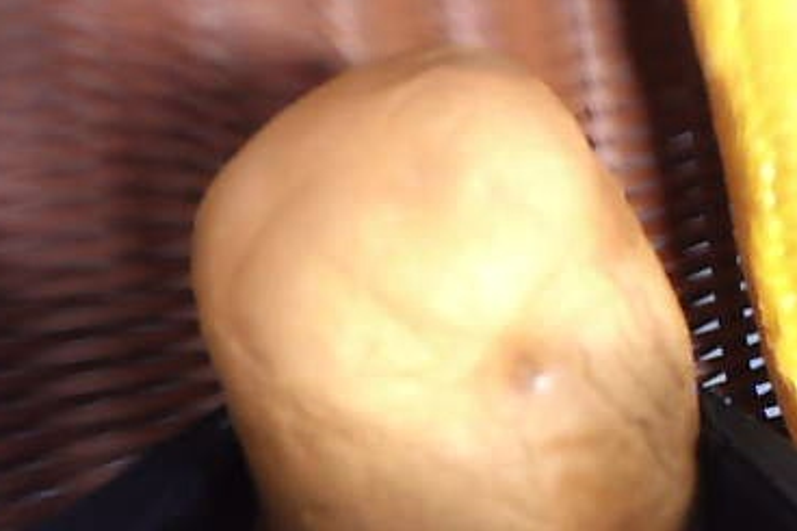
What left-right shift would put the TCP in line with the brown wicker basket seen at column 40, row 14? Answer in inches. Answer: 3.0 to the left
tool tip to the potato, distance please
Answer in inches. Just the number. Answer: 1.7
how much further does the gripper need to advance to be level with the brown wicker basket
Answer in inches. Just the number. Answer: 2.3
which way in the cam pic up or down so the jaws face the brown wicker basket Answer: up
